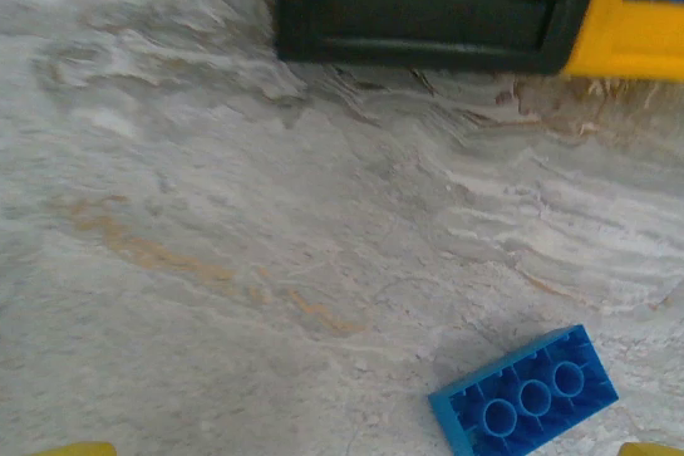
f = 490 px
estimated width of the blue lego near (501, 411): 3.5cm
sensor-to-black container distance: 19.2cm
the blue lego near (501, 411) len: 6.6cm
depth reading for the blue lego near (501, 411): 18.1cm
